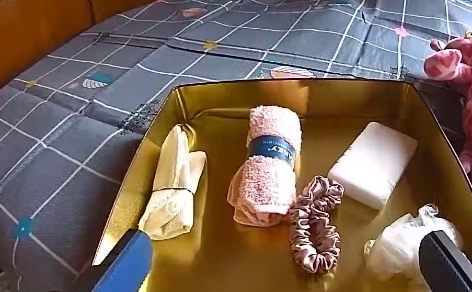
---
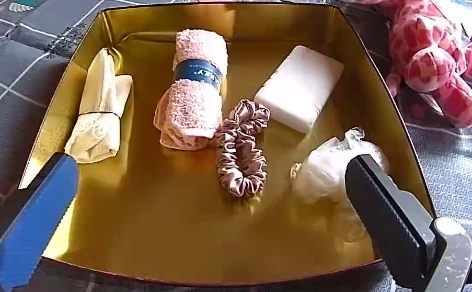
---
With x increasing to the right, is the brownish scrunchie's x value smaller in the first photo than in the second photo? No.
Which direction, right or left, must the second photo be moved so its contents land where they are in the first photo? Right.
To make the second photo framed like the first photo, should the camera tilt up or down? Up.
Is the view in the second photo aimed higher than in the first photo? No.
